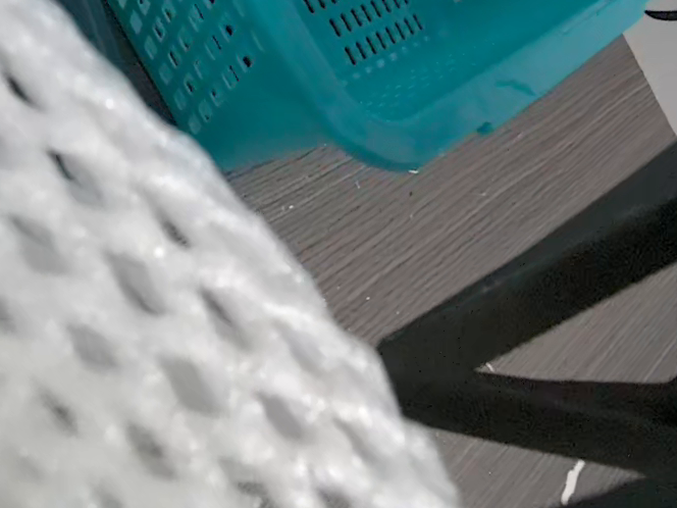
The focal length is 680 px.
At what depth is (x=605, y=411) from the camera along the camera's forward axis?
5.35 inches

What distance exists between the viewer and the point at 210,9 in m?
0.20

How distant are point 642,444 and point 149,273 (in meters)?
0.11

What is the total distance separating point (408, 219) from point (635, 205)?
0.23 meters

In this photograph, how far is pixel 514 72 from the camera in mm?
242

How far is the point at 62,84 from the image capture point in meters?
0.06

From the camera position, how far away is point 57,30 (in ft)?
0.21

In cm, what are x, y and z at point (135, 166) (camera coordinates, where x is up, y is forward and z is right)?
(0.8, 6.4, -2.0)

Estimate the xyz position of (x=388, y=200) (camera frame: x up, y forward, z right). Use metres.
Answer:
(0.024, 0.346, 0.021)

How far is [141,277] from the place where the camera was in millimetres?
62

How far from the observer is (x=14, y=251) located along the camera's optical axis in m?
0.06

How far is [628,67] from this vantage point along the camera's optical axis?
55.2 cm

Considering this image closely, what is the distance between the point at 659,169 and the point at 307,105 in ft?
0.28

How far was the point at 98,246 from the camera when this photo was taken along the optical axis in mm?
60

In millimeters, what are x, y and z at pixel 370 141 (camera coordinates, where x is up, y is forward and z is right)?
(28, 186, 7)
